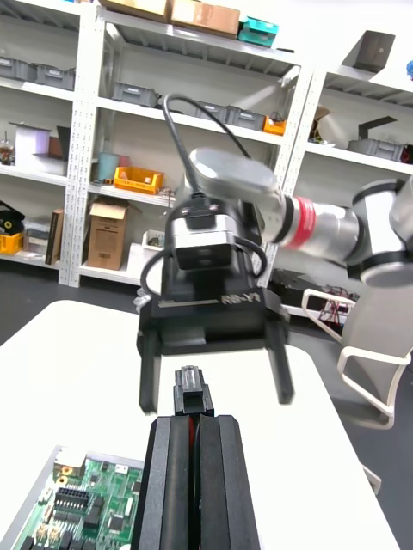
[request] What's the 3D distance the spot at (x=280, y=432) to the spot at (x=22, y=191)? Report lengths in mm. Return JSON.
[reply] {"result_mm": 2638}
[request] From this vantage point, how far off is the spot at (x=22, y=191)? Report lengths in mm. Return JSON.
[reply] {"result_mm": 2566}
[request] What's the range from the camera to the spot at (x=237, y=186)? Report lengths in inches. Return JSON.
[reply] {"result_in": 13.7}
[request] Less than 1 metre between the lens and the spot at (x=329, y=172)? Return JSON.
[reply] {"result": false}
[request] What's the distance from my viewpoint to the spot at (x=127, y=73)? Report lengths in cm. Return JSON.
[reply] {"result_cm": 240.4}
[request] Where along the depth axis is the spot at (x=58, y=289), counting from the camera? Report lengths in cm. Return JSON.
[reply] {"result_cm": 225.4}
